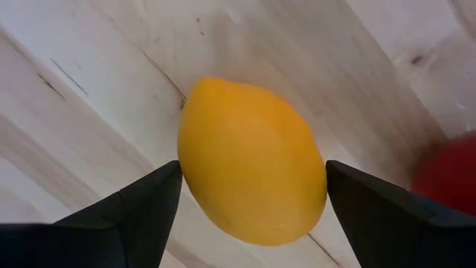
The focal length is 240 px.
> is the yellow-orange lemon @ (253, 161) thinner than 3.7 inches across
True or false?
true
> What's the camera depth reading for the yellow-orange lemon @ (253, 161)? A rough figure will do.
The yellow-orange lemon @ (253, 161) has a depth from the camera of 4 inches.
